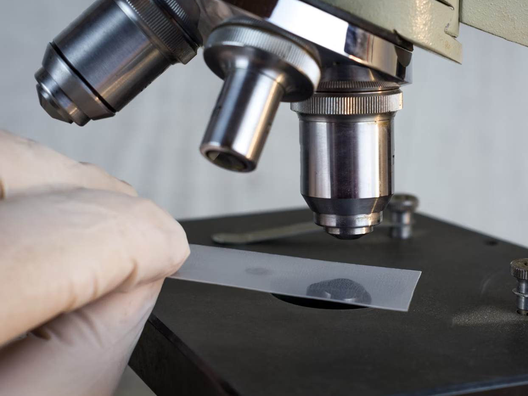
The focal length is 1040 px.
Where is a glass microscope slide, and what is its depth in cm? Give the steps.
Location: (300, 278)
Endpoints: (184, 263), (413, 291)
Size in the image = √((413 − 184)² + (291 − 263)²) = 231 px
Physical size ≈ 5.2 cm
Distance from the camera = focal length × physical size ÷ size in the image = 1040 × 5.2 ÷ 231 = 23.4 cm
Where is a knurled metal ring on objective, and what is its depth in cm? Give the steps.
Location: (271, 47)
Endpoints: (210, 32), (320, 75)
Size in the image = √((320 − 210)² + (75 − 32)²) = 118 px
Physical size ≈ 2.2 cm
Distance from the camera = focal length × physical size ÷ size in the image = 1040 × 2.2 ÷ 118 = 19.4 cm
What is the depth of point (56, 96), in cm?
21.2
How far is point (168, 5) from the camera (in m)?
0.20
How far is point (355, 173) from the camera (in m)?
0.22
